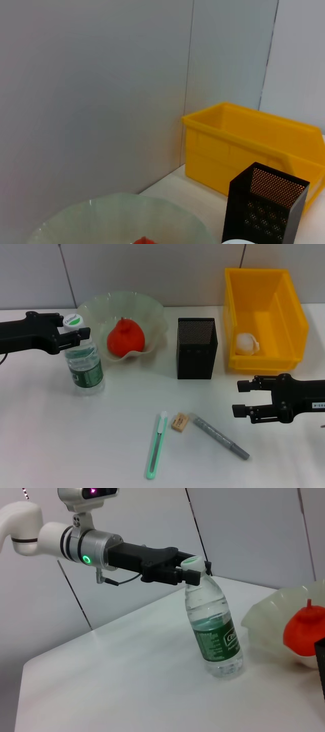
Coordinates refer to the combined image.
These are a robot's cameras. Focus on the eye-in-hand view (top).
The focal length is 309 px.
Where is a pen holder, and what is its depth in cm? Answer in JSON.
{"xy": [264, 208], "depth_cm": 34.6}
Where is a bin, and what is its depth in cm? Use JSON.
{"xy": [254, 147], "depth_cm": 45.1}
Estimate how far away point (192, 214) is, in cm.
39.2
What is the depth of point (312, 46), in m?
0.775
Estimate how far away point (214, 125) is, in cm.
60.2
